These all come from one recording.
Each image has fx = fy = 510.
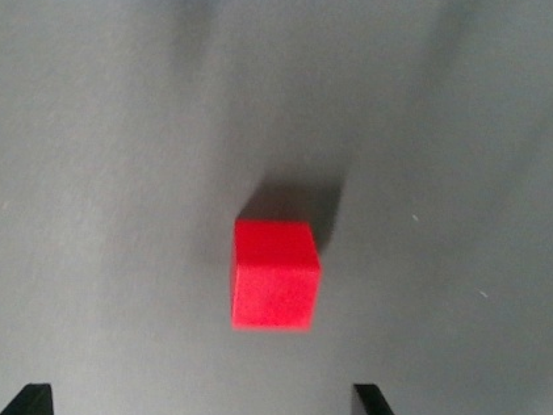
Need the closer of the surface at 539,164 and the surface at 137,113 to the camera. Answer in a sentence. Of the surface at 539,164 and the surface at 137,113, the one in front from the camera's view is the surface at 137,113.
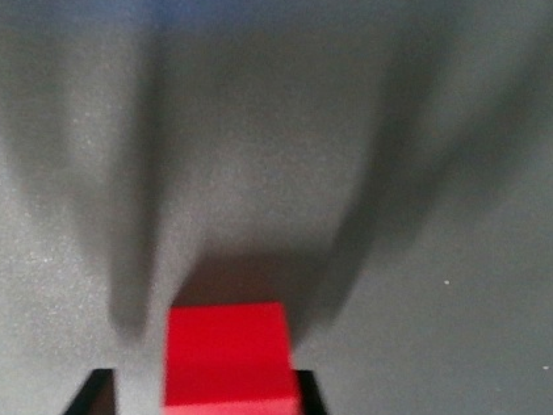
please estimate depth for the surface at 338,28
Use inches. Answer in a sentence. The surface at 338,28 has a depth from the camera of 4.4 inches.
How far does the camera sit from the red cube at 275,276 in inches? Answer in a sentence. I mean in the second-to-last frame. From the lens, the red cube at 275,276 is about 8.1 inches away.
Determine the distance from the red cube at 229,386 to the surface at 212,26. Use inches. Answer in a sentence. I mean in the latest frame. From the red cube at 229,386 to the surface at 212,26 it is 3.4 inches.
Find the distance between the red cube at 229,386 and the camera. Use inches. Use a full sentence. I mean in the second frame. The camera's distance to the red cube at 229,386 comes out to 5.1 inches.
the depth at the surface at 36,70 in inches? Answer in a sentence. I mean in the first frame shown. The surface at 36,70 lies at roughly 7.5 inches from the camera.
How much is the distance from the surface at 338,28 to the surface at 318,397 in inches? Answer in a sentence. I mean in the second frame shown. Measured in 3D, the distance from the surface at 338,28 to the surface at 318,397 is 3.7 inches.
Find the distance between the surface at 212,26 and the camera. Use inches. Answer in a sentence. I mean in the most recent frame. From the lens, the surface at 212,26 is about 4.3 inches away.
